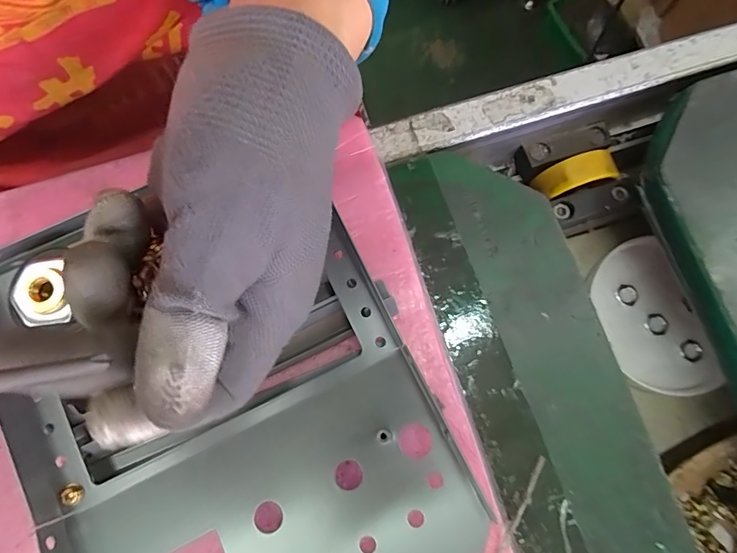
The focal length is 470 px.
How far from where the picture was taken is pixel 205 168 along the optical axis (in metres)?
0.12

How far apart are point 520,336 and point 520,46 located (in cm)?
123.4

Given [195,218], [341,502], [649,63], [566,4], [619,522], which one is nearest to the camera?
[195,218]

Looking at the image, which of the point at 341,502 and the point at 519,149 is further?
the point at 519,149

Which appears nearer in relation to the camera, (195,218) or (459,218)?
(195,218)

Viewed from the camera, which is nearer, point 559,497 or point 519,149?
point 559,497

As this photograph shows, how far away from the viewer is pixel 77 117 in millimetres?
263

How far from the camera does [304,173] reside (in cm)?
13.9

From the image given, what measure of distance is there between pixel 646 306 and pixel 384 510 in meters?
0.23

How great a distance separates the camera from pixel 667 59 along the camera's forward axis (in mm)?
255

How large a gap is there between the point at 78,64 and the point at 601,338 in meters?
0.27

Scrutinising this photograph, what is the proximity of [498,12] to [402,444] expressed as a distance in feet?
4.41

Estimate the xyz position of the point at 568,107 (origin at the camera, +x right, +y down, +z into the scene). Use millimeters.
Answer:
(106, -89, 247)

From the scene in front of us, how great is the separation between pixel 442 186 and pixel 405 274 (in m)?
0.05

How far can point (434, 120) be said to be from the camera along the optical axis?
0.24 metres

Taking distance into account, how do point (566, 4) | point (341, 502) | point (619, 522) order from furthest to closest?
point (566, 4) → point (619, 522) → point (341, 502)

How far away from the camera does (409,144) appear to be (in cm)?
24.2

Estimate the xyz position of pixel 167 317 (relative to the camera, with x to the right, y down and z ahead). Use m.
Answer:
(-0.056, 0.012, 0.130)

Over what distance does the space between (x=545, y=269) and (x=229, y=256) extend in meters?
0.16

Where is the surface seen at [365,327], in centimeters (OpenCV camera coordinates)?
(-0.1, 2.2, 20.0)

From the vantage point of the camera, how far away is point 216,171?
0.12 m

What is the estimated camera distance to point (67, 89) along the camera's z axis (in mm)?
213

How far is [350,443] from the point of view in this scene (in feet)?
0.61
